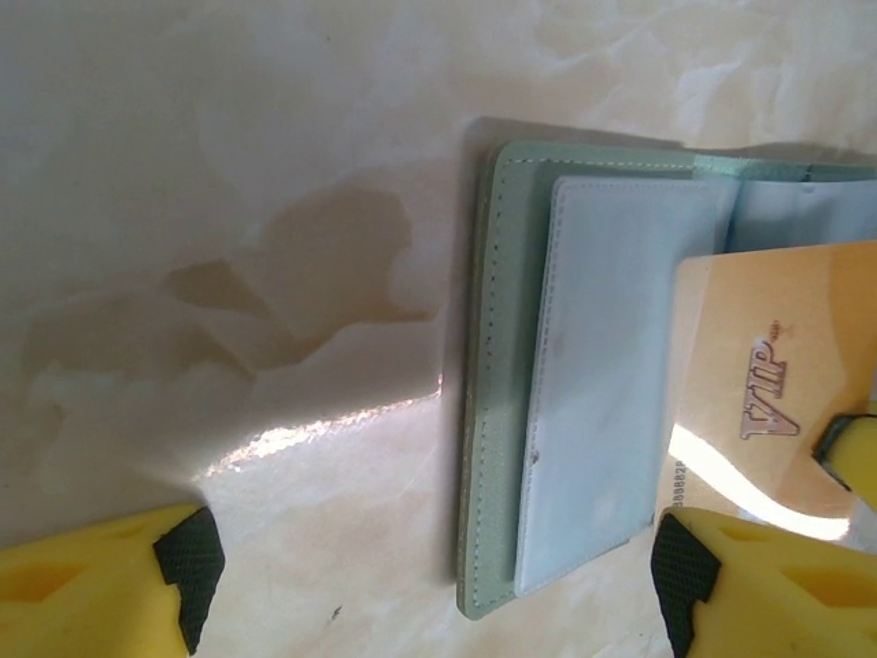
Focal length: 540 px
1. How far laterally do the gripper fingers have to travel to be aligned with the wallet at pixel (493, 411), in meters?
About 0.012m right, I think.
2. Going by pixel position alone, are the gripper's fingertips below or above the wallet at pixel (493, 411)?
In the photo, the gripper's fingertips are below the wallet at pixel (493, 411).
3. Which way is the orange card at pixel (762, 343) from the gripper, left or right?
Should be right.
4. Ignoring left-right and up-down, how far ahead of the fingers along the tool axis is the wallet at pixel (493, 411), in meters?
About 0.023m.
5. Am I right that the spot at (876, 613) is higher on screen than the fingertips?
No.
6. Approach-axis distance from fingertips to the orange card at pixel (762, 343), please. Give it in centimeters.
5.1cm more.
